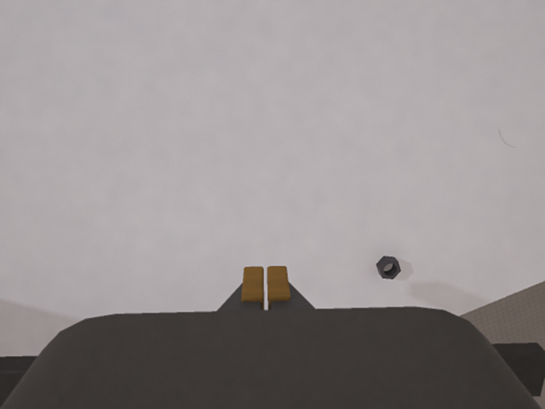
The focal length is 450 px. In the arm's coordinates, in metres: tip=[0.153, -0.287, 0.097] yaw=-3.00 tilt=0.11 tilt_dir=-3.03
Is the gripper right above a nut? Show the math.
Nut: pixel (390, 272)
Spot straight below the gripper: (252, 223)
Error right in the picture ≈ 0.066 m
Error up in the picture ≈ -0.029 m
Picture right, in the arm's axes = (cos(yaw), sin(yaw)) = (cos(-3.00), sin(-3.00)) = (-0.990, -0.141)
Picture up, in the arm's axes = (-sin(yaw), cos(yaw)) = (0.141, -0.990)
Move = error right × picture right + error up × picture up = 0.066 × (-0.990, -0.141) + (-0.029) × (0.141, -0.990) = (-0.069, 0.019) m
New position = tip + move = (0.153, -0.287) + (-0.069, 0.019) = (0.084, -0.268) m
Distance to move = √((-0.069)² + 0.019²) = 0.072 m
Lined up (within 0.02 m)? 0.072 ≥ 0.02, so no
